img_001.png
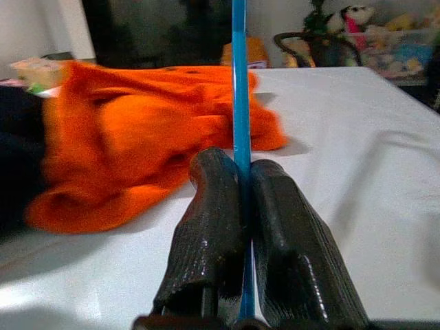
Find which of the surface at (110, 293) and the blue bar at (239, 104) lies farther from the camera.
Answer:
The surface at (110, 293).
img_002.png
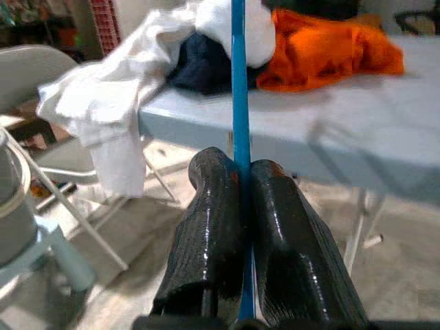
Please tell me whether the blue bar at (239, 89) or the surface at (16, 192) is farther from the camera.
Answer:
The surface at (16, 192).
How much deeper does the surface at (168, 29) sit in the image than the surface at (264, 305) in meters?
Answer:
0.323 m.
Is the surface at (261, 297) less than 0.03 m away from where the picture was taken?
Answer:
No.
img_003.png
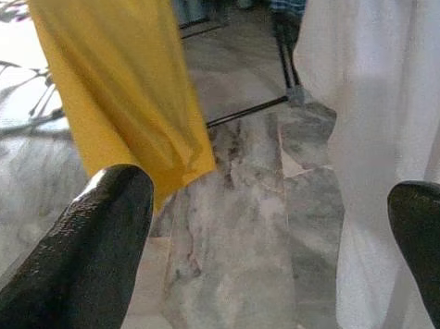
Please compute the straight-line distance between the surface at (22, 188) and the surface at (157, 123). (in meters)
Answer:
0.703 m.
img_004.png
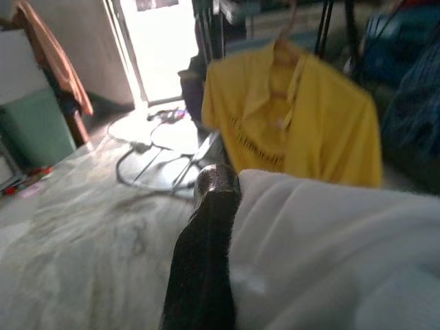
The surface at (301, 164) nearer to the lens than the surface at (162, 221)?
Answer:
Yes.
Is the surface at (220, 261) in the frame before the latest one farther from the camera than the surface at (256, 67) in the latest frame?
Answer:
Yes.
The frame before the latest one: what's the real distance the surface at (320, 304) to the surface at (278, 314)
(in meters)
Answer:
0.093 m.
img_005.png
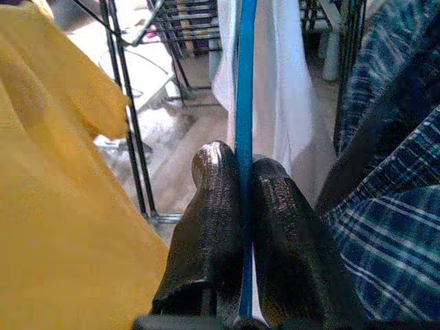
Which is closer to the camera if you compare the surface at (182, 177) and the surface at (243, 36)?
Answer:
The surface at (243, 36).
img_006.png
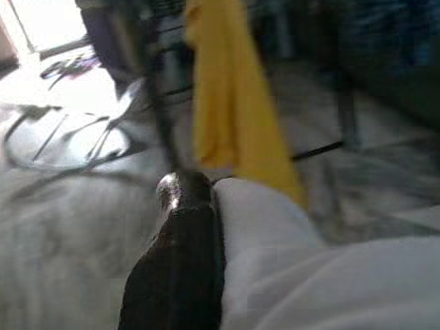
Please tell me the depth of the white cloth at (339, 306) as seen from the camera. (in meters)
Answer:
0.061 m.
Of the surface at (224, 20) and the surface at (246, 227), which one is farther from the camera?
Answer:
The surface at (224, 20).
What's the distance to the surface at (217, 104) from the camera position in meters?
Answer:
0.637 m.
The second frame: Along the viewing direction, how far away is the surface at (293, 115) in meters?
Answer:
0.310 m.
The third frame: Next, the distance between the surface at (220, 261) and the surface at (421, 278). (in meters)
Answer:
0.837 m.
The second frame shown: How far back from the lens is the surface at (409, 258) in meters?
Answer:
0.959 m.
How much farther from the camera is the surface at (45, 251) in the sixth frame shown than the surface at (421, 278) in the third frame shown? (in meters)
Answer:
1.026 m.
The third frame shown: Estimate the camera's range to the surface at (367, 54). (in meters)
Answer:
0.293 m.
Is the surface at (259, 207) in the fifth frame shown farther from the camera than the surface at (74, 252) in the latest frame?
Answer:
No.
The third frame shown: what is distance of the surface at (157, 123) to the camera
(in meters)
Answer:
0.686 m.
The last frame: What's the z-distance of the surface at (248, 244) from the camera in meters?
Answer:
0.073 m.
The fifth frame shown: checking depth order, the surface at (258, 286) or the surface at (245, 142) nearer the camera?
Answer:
The surface at (258, 286).
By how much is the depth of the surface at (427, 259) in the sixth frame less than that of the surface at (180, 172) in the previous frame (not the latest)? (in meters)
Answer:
0.946 m.
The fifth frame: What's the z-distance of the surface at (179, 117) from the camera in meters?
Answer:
1.226 m.
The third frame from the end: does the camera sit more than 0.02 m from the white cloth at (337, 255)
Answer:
Yes.
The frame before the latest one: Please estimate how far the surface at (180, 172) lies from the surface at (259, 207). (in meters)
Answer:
0.950 m.
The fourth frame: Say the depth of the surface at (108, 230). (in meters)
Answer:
1.269 m.
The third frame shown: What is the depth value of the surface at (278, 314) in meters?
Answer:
0.785 m.
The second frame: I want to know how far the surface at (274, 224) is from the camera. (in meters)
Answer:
0.063 m.
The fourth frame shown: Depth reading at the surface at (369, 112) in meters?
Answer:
0.514 m.
